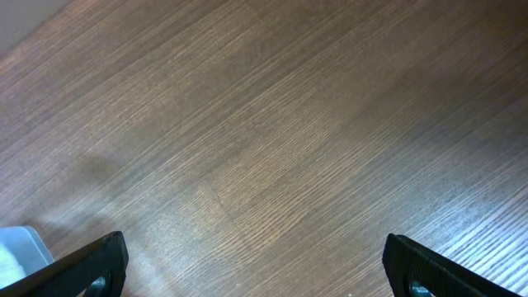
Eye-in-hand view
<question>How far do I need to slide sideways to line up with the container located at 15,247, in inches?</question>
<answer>10.4 to the left</answer>
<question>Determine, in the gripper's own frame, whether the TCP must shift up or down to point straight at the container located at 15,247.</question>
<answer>down</answer>
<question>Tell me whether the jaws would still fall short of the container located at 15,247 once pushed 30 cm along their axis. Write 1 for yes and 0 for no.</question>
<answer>0</answer>
